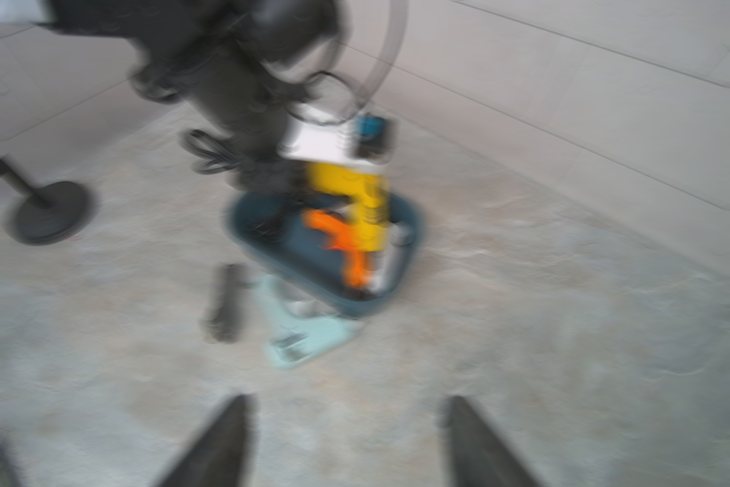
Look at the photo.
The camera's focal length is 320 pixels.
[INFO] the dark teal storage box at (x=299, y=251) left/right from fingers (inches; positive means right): -2.9
